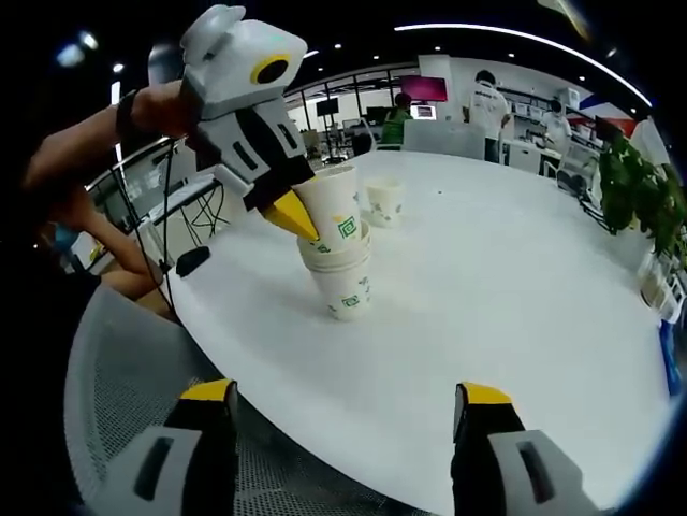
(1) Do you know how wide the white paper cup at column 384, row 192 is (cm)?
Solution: 6.1 centimetres
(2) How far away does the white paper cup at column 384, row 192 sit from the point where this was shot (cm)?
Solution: 37.1 centimetres
